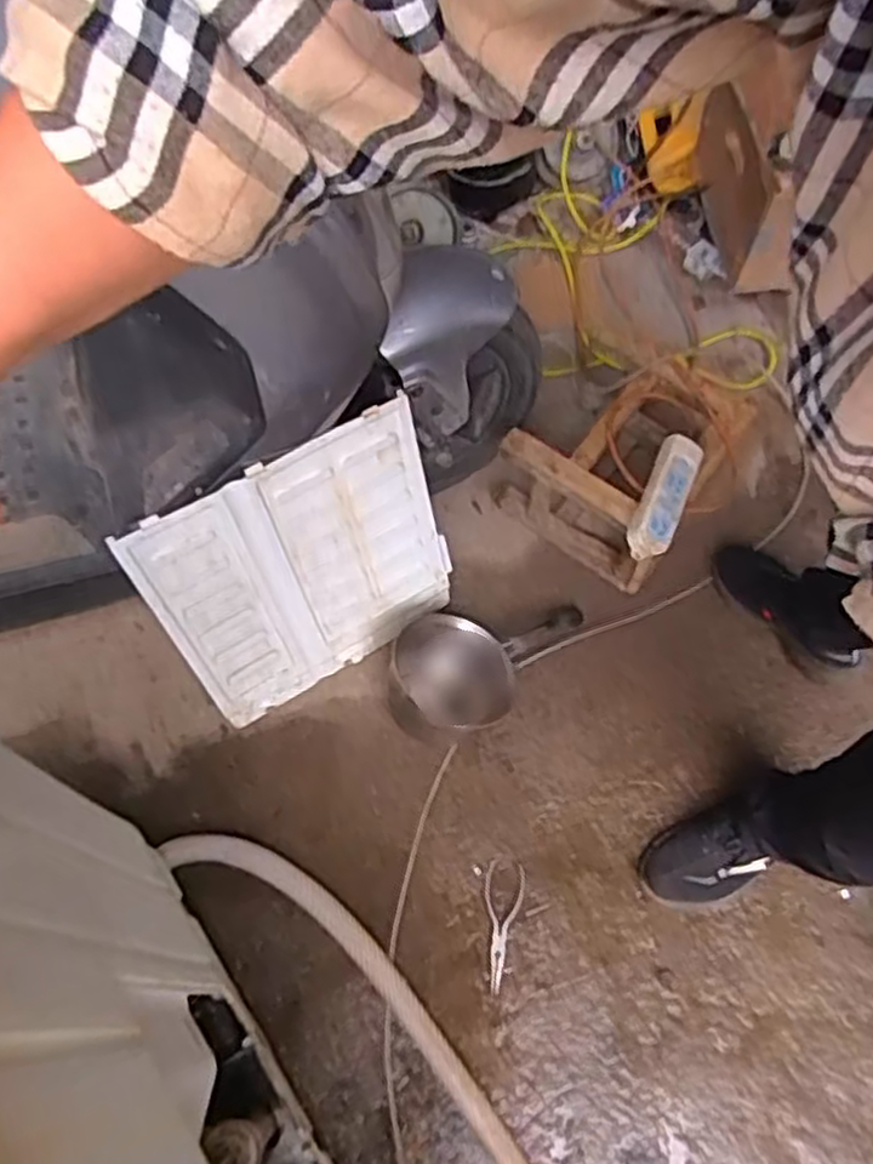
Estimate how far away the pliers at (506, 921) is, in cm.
116.4
